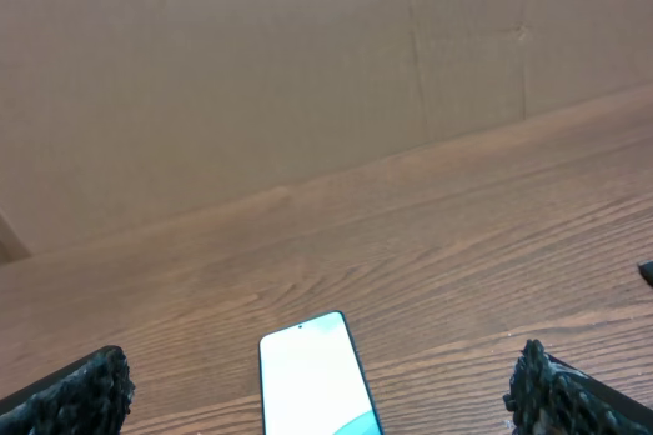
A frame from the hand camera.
From the wrist cam's point of view, where is the phone at (320, 413) relative to the gripper's aim, horizontally and vertically, in centimeters? Round it. 0 cm left; 16 cm down
